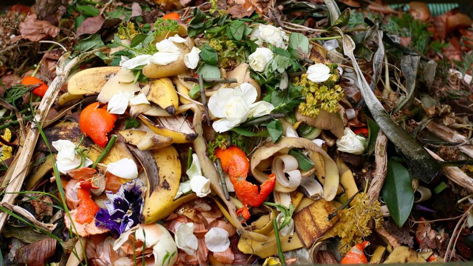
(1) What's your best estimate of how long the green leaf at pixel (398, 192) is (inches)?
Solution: Approx. 3.5 inches
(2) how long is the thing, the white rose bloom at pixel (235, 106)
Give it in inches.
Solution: Approx. 3.0 inches
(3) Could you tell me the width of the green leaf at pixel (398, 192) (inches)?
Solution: Approx. 1.7 inches
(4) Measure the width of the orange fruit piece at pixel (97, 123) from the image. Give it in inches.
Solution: Approx. 1.9 inches
